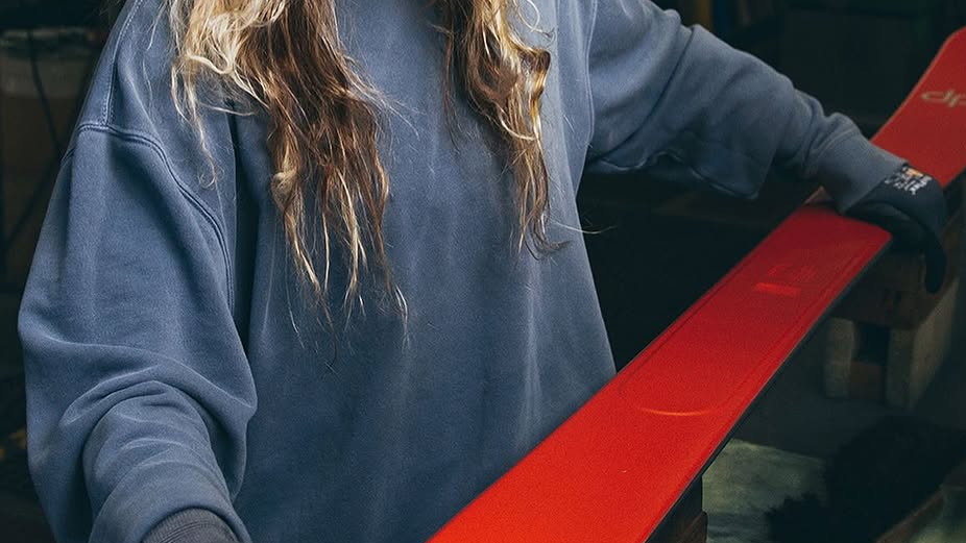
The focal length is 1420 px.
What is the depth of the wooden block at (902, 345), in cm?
293.8
